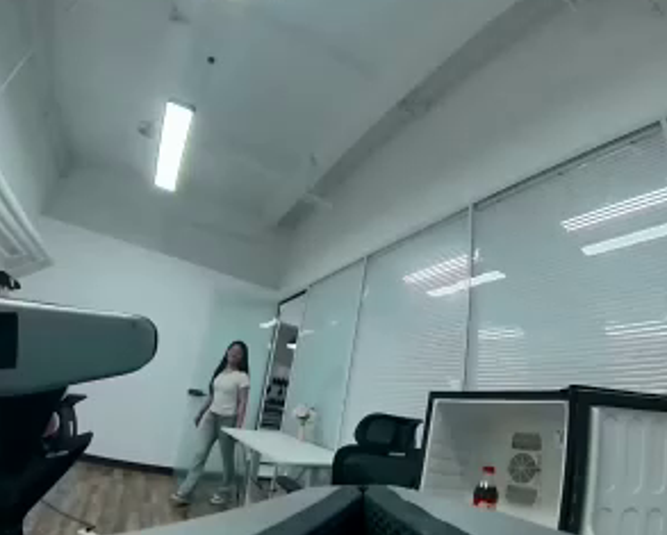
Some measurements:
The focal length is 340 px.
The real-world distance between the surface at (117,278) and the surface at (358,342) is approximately 285 cm.
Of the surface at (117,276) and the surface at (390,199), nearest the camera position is the surface at (390,199).
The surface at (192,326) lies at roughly 377 cm from the camera.
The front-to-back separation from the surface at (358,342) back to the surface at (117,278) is 108 cm.
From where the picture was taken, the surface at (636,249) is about 101 cm away.
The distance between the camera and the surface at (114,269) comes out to 356 cm.
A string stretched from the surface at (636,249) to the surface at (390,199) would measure 184 cm.
